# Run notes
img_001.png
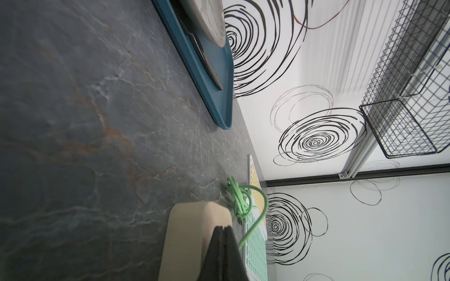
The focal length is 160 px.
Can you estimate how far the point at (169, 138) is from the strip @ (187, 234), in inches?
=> Roughly 2.5 inches in a straight line.
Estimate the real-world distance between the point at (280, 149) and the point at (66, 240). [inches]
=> It's about 27.1 inches.
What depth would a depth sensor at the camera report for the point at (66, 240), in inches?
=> Close to 2.2 inches.
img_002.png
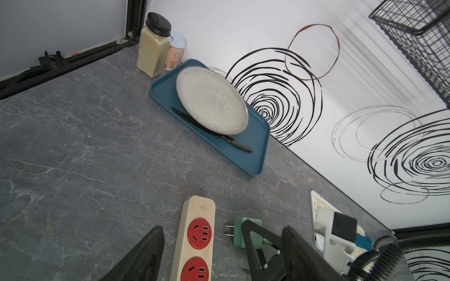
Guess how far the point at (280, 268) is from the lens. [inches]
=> That's 6.9 inches.
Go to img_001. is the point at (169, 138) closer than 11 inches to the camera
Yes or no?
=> yes
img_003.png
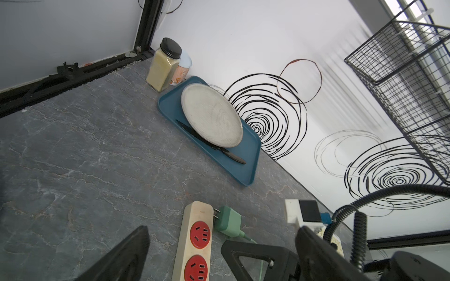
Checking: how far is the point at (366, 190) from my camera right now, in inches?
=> Somewhere near 23.0 inches.
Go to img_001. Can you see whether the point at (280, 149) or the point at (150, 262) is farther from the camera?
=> The farther one is the point at (280, 149).
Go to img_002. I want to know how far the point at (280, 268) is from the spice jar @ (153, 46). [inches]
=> The distance is about 15.0 inches.
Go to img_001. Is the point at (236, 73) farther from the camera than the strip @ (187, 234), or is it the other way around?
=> My answer is the point at (236, 73).
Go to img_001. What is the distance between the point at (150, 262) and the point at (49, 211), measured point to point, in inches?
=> About 2.2 inches.
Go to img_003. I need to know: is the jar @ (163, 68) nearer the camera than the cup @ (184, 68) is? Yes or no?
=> yes
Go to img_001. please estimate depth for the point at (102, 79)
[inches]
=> 3.0 inches.
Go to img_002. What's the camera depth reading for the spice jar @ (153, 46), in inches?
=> Around 11.7 inches.
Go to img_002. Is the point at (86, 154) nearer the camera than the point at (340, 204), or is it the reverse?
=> The point at (86, 154).
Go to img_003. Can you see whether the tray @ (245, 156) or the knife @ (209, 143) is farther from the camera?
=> Looks like the tray.
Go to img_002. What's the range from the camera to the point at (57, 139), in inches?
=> Roughly 8.3 inches from the viewpoint.
